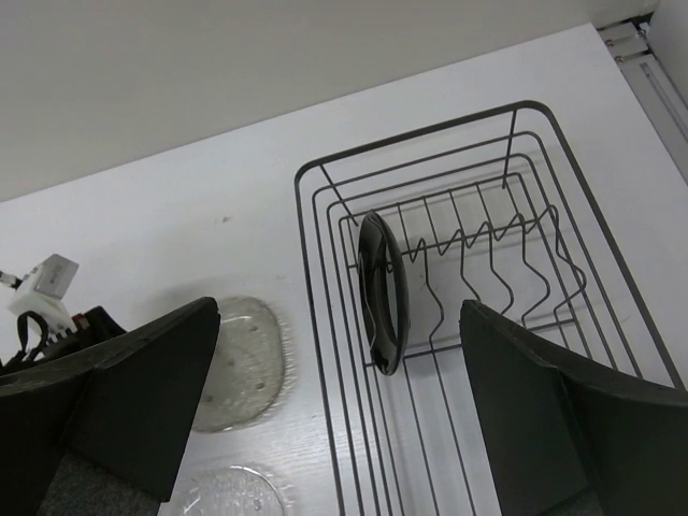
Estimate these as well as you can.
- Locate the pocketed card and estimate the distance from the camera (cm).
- I'd need a view that shows the pocketed card, and this one doesn't.
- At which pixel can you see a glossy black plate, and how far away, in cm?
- 383,292, 37 centimeters
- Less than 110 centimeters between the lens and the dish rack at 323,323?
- yes
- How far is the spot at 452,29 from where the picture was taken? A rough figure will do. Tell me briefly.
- Looks like 51 centimeters.
